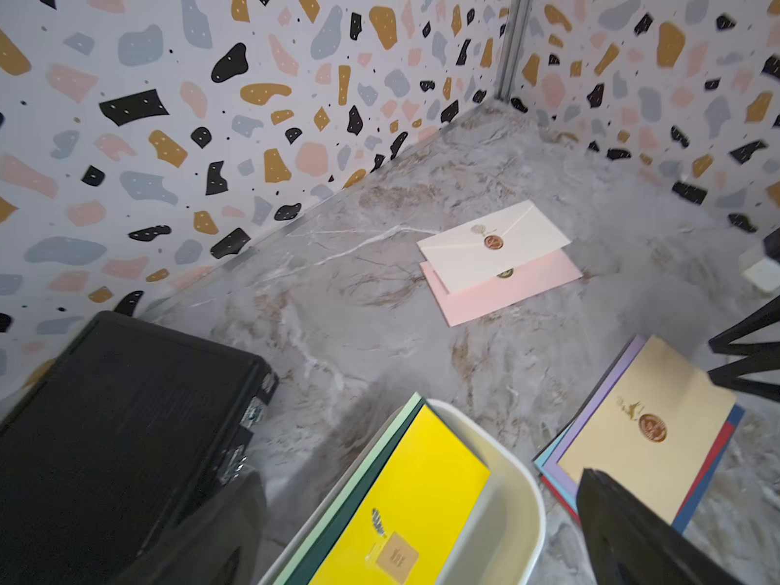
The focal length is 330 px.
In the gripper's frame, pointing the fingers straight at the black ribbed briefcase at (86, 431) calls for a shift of 305 millimetres left and 143 millimetres down.
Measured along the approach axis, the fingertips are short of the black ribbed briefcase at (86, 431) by 156 millimetres.
